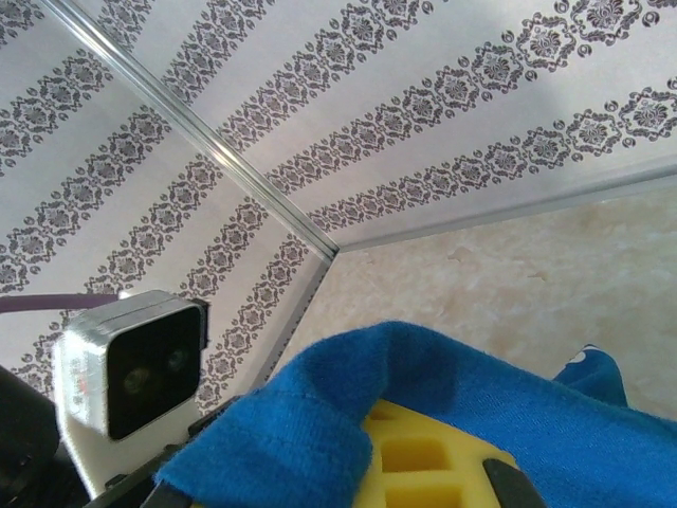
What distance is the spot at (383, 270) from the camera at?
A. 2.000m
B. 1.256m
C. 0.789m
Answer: C
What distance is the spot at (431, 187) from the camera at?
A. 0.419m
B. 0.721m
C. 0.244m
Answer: B
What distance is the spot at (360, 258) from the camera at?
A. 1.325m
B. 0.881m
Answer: B
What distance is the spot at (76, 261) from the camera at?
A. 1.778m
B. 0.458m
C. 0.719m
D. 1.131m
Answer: C
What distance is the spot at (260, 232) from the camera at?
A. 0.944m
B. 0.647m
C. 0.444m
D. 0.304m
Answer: A
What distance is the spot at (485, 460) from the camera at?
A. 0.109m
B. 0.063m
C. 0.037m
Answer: B
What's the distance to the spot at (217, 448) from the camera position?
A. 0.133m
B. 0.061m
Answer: B
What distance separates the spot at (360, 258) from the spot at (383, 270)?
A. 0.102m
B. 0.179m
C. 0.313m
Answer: A
